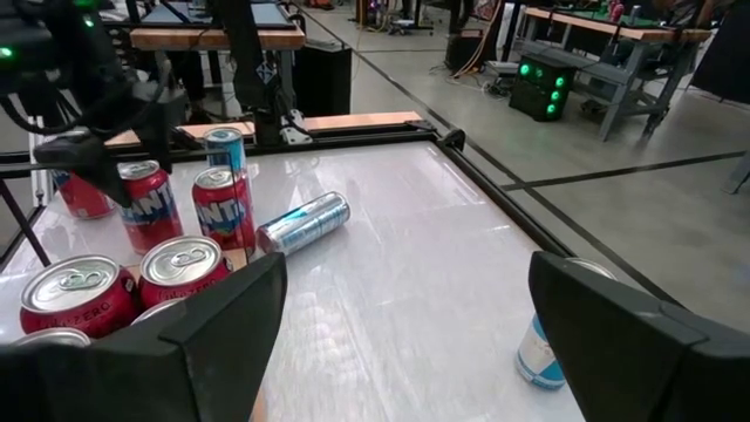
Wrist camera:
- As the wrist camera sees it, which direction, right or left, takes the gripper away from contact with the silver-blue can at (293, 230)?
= right
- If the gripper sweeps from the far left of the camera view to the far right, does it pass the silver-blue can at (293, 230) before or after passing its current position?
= before
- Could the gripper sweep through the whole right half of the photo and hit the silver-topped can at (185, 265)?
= no
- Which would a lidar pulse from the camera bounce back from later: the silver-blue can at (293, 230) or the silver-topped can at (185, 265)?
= the silver-blue can
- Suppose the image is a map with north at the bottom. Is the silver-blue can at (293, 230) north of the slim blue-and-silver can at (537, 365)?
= no
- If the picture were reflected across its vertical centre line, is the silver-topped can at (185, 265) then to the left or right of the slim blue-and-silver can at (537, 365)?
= right
